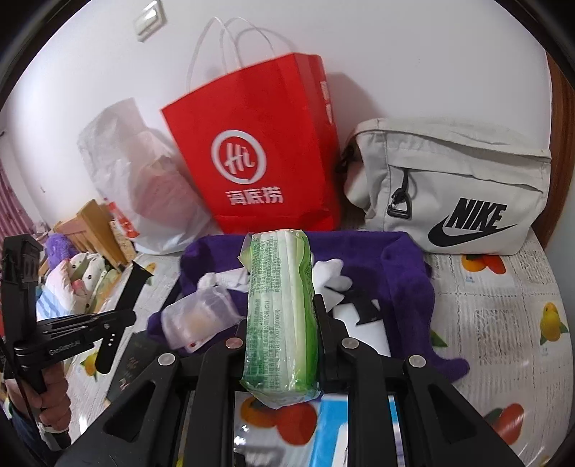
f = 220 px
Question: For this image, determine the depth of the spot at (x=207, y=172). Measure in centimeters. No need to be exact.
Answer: 32 centimeters

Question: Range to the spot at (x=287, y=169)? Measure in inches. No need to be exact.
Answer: 11 inches

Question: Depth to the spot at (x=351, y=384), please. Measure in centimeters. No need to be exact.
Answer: 6 centimeters

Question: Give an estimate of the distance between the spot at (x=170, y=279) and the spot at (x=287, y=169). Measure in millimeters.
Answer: 294 millimeters

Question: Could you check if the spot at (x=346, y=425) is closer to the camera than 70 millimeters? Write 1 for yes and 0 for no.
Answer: 0

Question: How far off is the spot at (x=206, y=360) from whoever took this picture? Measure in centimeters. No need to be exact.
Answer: 6 centimeters

